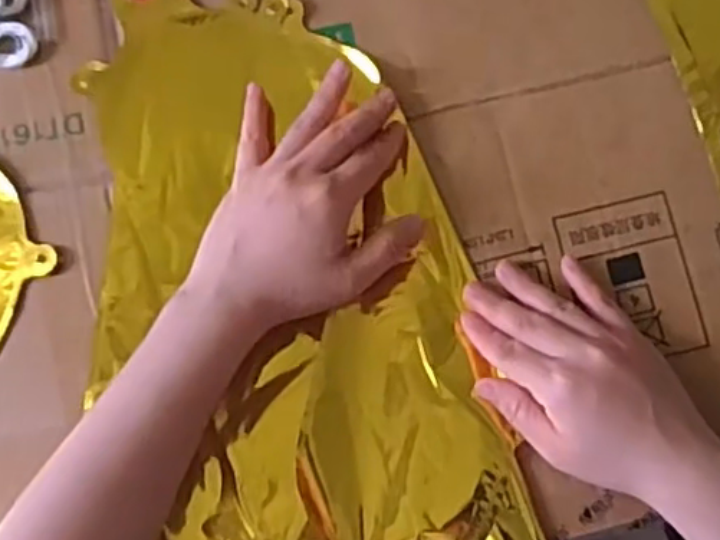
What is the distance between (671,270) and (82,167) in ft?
1.073

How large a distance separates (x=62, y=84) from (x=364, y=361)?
0.231 metres

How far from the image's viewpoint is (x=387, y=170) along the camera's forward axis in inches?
18.47

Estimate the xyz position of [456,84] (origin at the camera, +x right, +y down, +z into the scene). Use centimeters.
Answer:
(5.6, -10.4, 48.7)

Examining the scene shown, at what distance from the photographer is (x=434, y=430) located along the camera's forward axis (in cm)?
43.6

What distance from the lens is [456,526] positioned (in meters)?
0.425

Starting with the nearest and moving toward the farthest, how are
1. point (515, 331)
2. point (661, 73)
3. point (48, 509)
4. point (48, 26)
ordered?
point (48, 509) < point (515, 331) < point (661, 73) < point (48, 26)

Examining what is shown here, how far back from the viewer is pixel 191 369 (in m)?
0.410

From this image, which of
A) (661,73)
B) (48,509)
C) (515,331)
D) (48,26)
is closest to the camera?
(48,509)

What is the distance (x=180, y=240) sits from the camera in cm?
47.6

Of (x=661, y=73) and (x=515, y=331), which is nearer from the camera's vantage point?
(x=515, y=331)

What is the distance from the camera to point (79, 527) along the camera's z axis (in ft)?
1.256

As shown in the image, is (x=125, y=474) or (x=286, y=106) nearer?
(x=125, y=474)

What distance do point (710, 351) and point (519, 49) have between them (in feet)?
0.665

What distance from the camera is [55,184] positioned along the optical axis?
0.496 metres

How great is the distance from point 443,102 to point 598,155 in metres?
0.092

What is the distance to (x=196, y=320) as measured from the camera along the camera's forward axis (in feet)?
1.378

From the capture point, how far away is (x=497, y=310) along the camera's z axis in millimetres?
436

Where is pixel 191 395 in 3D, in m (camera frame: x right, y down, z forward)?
(-0.078, 0.060, 0.412)

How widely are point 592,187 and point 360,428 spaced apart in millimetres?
184

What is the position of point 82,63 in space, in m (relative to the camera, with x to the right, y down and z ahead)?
(-0.150, -0.112, 0.511)

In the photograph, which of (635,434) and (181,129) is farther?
(181,129)

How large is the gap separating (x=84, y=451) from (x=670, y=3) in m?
0.395
